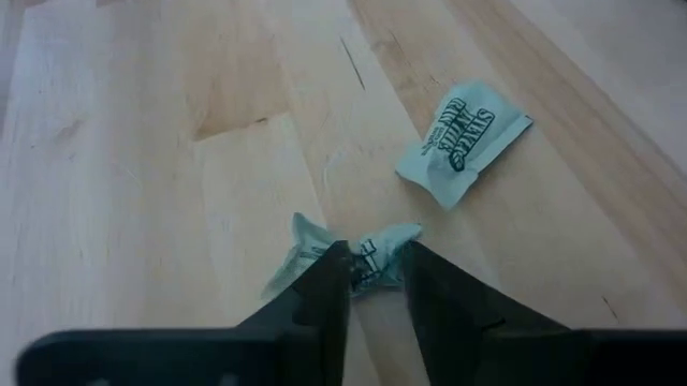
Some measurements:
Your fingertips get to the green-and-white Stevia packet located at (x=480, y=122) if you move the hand 40 mm to the right, 37 mm up and 36 mm forward.
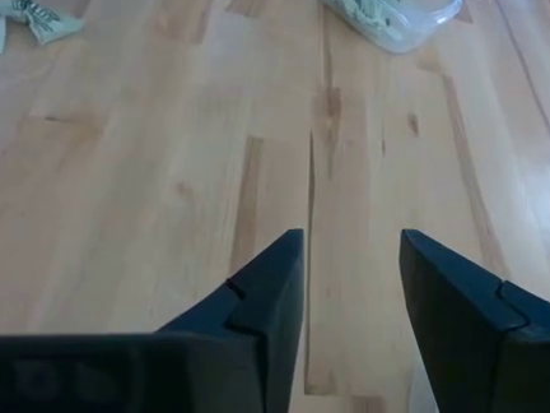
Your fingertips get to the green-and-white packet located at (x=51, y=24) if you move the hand 194 mm to the left, 56 mm up and 203 mm forward.
